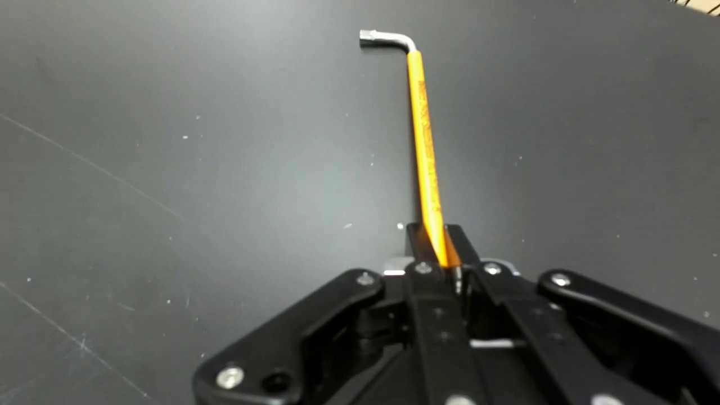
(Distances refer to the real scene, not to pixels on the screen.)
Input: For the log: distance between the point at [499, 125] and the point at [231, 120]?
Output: About 0.143 m.
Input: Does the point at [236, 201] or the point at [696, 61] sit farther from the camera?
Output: The point at [696, 61].
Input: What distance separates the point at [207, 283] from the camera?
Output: About 0.190 m.
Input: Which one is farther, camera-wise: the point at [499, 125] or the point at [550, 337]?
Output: The point at [499, 125].
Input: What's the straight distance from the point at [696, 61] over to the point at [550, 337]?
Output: About 0.242 m.
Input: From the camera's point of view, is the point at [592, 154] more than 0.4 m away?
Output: No.
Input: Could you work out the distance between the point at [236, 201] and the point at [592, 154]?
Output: About 0.185 m.
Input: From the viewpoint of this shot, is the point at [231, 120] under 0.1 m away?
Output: No.
